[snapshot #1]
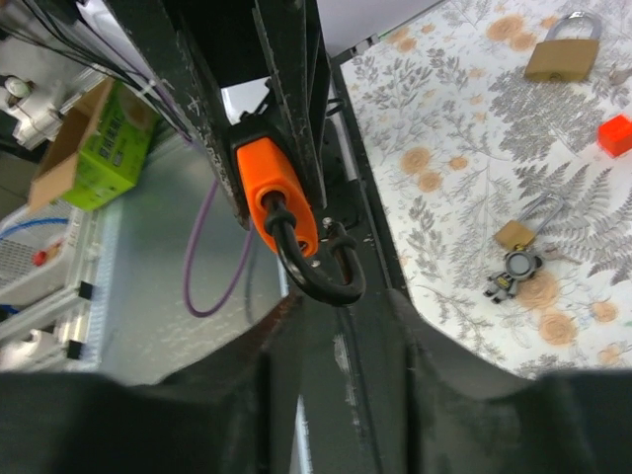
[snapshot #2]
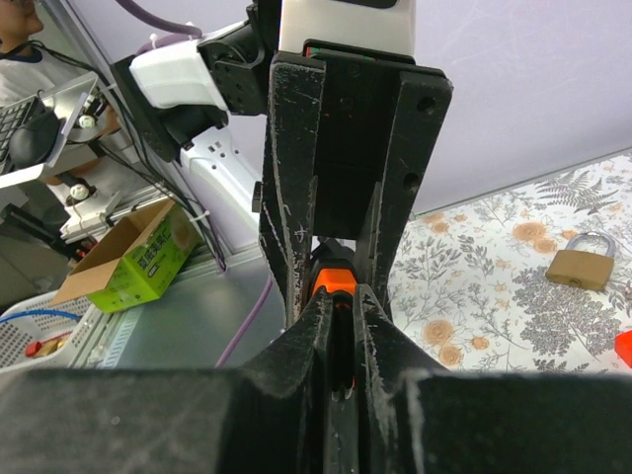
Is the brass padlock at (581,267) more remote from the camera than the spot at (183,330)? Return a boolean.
False
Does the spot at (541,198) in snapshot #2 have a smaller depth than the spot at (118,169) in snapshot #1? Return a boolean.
True
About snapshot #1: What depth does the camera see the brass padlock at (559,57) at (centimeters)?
45.8
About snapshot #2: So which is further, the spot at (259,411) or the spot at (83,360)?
spot at (83,360)
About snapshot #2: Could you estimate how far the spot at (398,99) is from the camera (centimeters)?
16.9
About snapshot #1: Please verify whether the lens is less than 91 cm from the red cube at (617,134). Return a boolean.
True
